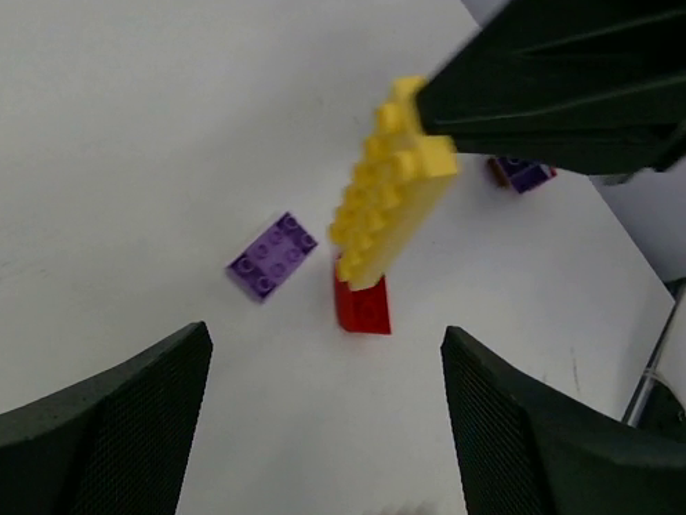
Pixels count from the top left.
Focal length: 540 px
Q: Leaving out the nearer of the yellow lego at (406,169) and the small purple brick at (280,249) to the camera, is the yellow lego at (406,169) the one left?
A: no
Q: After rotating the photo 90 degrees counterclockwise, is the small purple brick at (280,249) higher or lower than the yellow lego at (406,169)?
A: lower
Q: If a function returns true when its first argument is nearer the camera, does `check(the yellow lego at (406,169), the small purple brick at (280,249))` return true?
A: yes
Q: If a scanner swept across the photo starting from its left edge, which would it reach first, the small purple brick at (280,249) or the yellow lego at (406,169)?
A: the small purple brick
